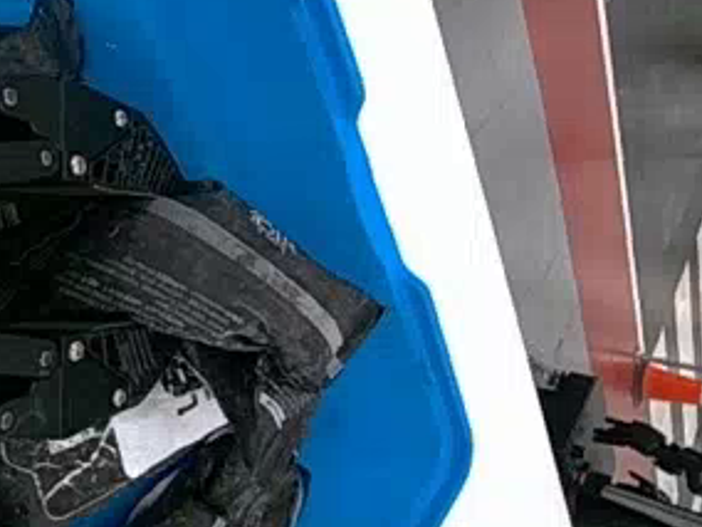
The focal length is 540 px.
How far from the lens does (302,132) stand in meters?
0.215

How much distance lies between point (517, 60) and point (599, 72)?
98.1cm

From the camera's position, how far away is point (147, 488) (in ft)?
0.703

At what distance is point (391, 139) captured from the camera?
0.339m

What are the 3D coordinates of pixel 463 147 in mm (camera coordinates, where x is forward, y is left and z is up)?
(405, -86, 88)

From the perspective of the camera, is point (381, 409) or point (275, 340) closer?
point (275, 340)

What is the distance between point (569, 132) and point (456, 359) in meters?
2.428

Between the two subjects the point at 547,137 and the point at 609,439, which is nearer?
the point at 609,439

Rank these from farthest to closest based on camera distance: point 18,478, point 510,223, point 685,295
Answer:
point 685,295, point 510,223, point 18,478

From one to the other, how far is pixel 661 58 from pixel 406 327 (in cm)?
424.6

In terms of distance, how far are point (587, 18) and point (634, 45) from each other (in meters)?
0.811

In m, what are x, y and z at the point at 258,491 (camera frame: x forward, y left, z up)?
(0.221, 0.038, -0.094)

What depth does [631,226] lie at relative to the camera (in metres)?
3.389

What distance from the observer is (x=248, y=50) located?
0.670ft

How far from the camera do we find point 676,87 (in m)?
3.991

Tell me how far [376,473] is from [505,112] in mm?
1966

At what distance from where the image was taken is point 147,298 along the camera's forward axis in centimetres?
15.7

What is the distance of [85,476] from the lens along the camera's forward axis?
0.170 meters

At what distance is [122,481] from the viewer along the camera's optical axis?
7.05 inches

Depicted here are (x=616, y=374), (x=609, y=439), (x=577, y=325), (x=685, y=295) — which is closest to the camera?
(x=609, y=439)

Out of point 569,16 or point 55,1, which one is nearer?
point 55,1

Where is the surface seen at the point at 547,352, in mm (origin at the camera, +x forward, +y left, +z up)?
(2507, -926, -419)

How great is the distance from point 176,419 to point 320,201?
0.104m
